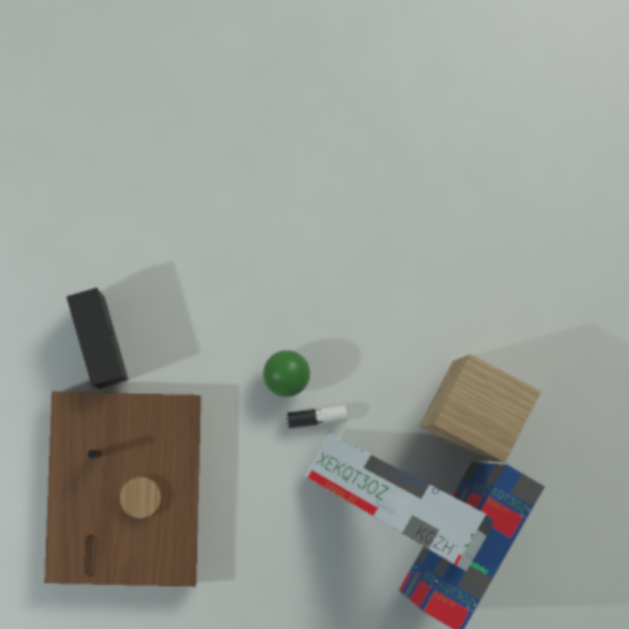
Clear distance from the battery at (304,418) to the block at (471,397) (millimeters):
62 mm
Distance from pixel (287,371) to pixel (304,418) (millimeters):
48 mm
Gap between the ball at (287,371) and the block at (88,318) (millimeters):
115 mm
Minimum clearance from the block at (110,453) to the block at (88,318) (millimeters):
4 mm
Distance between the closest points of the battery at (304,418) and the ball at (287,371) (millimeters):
14 mm
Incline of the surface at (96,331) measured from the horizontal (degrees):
0 deg
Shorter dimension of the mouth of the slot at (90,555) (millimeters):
10 mm
